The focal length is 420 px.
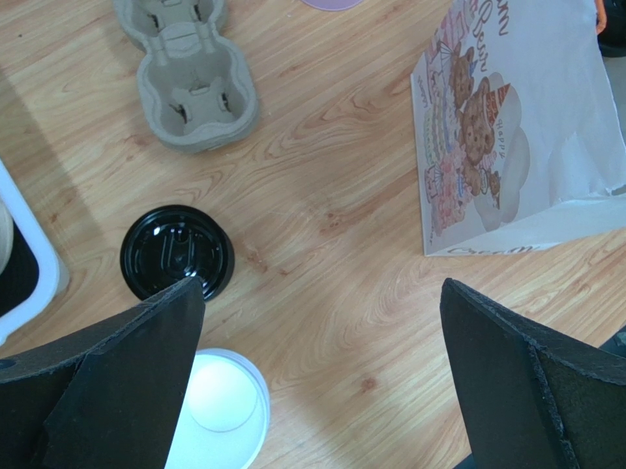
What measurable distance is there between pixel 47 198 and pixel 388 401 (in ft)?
1.338

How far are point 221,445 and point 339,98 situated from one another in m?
0.366

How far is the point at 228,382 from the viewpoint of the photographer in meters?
0.317

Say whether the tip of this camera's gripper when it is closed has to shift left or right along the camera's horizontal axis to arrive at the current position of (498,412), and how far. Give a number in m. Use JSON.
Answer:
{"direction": "right", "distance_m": 0.041}

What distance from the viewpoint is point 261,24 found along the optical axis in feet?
1.599

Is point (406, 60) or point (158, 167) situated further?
point (406, 60)

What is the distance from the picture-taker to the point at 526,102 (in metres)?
0.241

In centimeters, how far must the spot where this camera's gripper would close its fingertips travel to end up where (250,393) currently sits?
19.9

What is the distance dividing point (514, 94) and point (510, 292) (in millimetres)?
260

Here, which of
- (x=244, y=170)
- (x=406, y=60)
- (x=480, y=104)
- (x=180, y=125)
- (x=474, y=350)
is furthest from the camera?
(x=406, y=60)

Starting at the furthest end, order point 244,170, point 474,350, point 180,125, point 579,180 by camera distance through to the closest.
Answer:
point 244,170
point 180,125
point 579,180
point 474,350

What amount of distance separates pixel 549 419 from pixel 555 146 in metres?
0.184

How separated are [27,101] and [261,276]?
0.315 metres

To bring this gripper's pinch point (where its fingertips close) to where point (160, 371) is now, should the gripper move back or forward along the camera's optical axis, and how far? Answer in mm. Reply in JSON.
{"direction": "back", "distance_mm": 39}

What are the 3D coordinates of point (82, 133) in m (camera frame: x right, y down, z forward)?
(-0.246, -0.107, 0.456)

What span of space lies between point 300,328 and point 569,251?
308mm

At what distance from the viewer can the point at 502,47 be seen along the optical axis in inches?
10.45

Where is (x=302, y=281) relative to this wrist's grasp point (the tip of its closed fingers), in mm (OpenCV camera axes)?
(-14, 29, 290)

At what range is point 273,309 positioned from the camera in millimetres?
433

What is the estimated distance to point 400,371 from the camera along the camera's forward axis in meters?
0.428

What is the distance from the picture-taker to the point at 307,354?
1.399 ft

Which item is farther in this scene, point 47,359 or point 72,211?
point 72,211

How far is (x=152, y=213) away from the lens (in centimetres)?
35.9

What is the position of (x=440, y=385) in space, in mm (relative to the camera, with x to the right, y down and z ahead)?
(130, 155, 427)

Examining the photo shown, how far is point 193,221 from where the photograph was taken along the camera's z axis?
0.366 meters

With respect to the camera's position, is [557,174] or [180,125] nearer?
[557,174]

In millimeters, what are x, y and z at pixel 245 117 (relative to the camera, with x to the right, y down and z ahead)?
(-63, -110, 399)
